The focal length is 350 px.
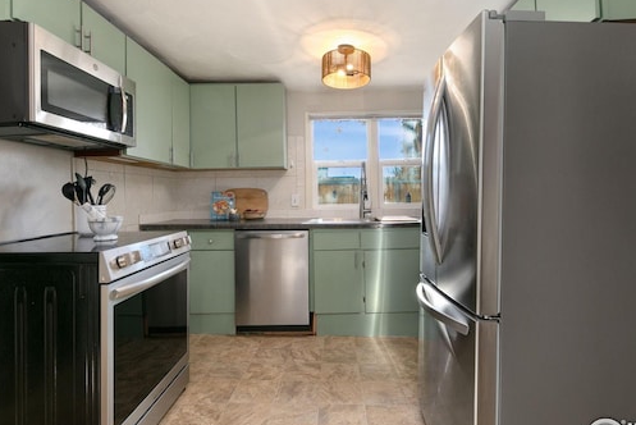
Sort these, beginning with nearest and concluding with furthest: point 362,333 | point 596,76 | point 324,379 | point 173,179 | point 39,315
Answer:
point 596,76 < point 39,315 < point 324,379 < point 362,333 < point 173,179

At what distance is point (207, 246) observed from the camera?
2918 mm

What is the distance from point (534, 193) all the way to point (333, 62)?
1585 millimetres

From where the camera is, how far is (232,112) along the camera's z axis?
10.3 feet

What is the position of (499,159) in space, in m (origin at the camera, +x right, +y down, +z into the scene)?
(0.56, -0.17, 1.05)

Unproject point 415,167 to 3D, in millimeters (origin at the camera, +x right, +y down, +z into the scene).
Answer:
(1003, -473, 3517)

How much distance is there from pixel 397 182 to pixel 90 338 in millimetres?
2837

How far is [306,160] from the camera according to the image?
353cm

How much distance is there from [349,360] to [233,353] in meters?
0.85

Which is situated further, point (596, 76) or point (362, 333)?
point (362, 333)

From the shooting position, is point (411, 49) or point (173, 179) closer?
point (411, 49)

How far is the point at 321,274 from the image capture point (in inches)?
114

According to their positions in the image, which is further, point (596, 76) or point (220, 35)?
point (220, 35)

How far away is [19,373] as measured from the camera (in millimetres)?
1400

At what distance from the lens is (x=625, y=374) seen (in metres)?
1.11

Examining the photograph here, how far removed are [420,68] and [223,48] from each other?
1.59 m

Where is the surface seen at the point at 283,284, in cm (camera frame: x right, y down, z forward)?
(-27, 58, 288)

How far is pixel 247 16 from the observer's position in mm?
2023

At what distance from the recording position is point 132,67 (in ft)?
7.18

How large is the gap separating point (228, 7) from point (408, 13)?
3.39 ft

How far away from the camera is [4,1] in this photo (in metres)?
1.37

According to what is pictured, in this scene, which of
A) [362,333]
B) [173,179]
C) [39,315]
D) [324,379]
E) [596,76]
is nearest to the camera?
[596,76]

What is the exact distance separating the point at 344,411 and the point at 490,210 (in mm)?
1412
